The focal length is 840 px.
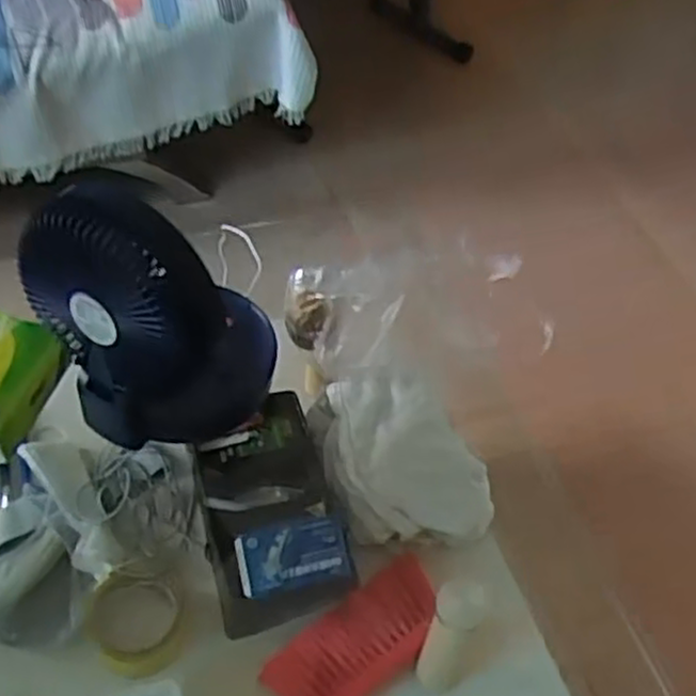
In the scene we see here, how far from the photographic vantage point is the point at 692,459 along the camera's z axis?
1.42 meters

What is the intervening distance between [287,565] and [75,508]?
263mm

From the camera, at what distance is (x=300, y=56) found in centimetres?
158.7

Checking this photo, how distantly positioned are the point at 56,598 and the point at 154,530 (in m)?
0.14

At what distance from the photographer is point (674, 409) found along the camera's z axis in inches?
56.78

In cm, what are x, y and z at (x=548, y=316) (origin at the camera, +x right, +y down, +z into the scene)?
(31.8, -5.0, 134.3)

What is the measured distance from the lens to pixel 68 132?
159.1cm

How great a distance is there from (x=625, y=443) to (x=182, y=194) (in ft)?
3.52

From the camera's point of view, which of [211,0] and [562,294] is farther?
[211,0]

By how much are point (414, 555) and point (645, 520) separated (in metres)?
0.56

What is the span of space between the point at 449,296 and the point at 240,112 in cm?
96.5

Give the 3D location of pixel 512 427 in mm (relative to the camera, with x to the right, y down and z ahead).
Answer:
(264, 128, 1352)

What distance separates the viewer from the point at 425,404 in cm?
104.2

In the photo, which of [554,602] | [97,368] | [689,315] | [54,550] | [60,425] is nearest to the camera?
[97,368]

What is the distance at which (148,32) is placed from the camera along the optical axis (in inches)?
60.96

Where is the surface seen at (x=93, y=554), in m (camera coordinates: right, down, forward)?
(-0.267, 0.217, 0.870)

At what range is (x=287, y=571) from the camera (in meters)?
0.82

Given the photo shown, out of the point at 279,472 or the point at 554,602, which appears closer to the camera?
the point at 279,472

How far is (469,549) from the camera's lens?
939 millimetres

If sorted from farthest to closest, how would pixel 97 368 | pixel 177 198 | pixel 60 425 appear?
pixel 177 198 → pixel 60 425 → pixel 97 368

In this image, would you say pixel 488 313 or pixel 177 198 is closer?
pixel 488 313

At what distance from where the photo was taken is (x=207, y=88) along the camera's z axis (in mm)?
1603

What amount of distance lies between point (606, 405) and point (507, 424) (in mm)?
181
